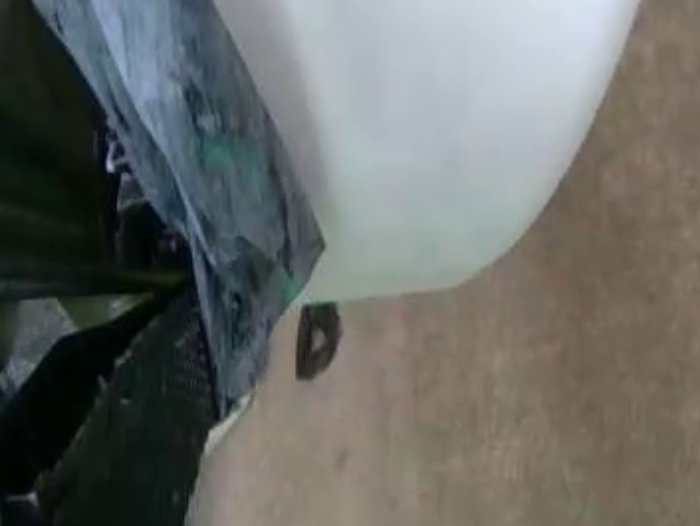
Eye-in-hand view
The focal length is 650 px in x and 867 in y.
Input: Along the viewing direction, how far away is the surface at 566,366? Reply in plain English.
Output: The depth of the surface at 566,366 is 0.416 m.
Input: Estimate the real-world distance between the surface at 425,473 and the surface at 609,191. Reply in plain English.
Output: In the real scene, the surface at 425,473 and the surface at 609,191 are separated by 0.210 m, point to point.
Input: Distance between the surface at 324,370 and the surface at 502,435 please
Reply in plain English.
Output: A string stretched from the surface at 324,370 to the surface at 502,435 would measure 0.206 m.
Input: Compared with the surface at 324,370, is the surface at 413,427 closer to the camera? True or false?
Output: true
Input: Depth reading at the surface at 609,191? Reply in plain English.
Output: The camera depth at the surface at 609,191 is 0.414 m.
